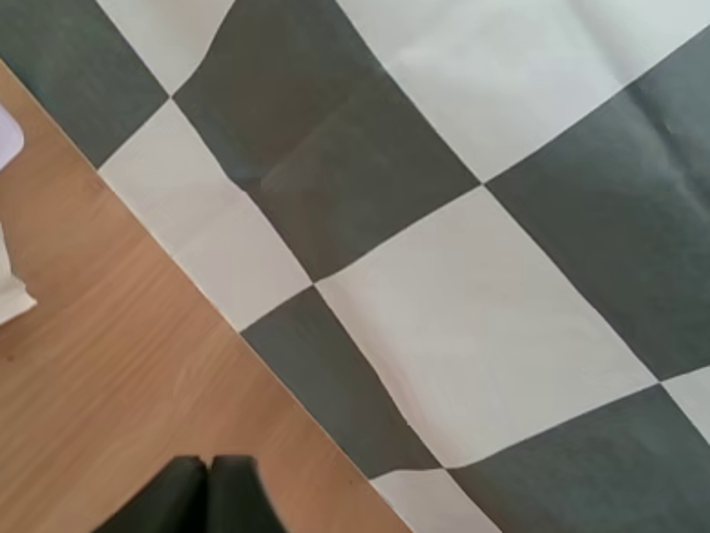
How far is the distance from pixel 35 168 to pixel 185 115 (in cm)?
10.7

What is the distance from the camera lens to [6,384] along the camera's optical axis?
14.81 inches

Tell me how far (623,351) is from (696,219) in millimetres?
90

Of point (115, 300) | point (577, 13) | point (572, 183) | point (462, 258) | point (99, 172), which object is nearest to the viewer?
point (577, 13)

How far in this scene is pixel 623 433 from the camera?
0.436 meters

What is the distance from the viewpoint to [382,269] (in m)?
0.434

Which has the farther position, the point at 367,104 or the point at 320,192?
the point at 320,192

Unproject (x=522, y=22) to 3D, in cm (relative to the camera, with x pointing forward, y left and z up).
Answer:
(33.6, -7.7, 11.2)

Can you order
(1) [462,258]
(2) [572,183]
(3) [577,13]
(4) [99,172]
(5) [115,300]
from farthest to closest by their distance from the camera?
1. (4) [99,172]
2. (5) [115,300]
3. (1) [462,258]
4. (2) [572,183]
5. (3) [577,13]

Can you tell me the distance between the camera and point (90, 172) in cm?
49.3

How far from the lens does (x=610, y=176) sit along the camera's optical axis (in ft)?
1.158

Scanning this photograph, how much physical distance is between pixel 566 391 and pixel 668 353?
0.205 ft

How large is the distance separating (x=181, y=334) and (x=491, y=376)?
8.32 inches

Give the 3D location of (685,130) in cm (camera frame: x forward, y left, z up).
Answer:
(33.8, -15.1, 6.2)

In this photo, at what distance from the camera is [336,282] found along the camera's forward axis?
1.522 feet

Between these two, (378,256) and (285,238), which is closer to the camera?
(378,256)

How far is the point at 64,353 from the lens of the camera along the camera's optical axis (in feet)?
1.354

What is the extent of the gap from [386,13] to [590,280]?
0.175 m

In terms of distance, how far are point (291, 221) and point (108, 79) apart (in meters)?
0.158

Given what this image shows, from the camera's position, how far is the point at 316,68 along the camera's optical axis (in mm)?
380

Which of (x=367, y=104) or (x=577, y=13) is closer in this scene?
(x=577, y=13)

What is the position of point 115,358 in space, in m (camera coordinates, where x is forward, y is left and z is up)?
(0.438, 0.153, -0.059)

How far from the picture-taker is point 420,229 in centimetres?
40.6
